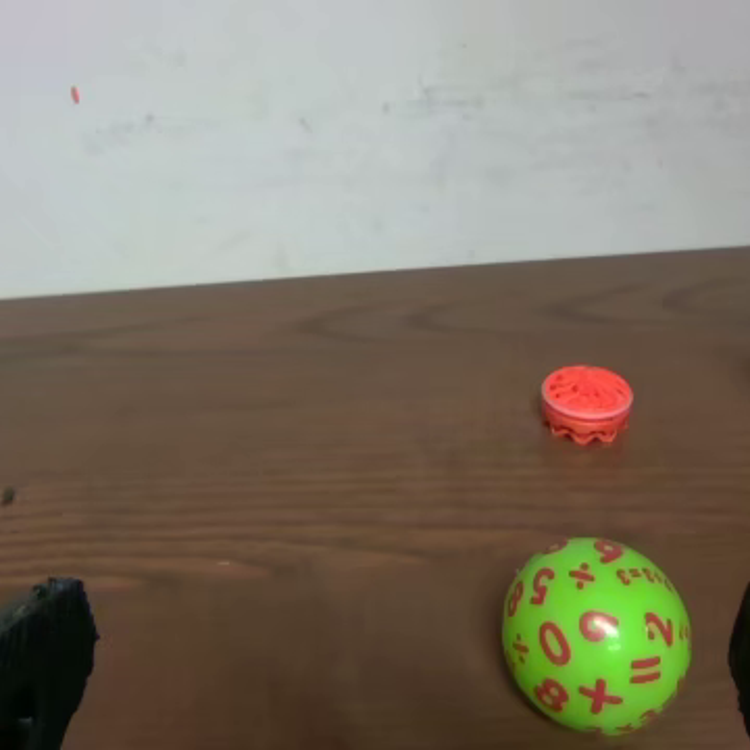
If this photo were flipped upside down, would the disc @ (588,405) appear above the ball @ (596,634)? no
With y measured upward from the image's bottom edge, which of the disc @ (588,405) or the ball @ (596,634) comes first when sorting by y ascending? the ball
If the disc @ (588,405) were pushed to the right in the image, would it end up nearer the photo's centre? no
